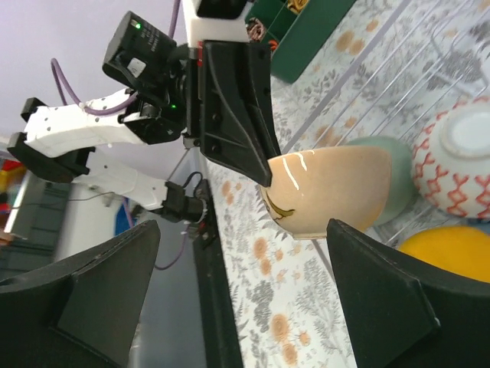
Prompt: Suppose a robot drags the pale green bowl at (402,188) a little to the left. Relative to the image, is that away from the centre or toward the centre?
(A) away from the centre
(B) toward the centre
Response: B

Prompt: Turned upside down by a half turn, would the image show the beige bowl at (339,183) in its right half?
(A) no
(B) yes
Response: A

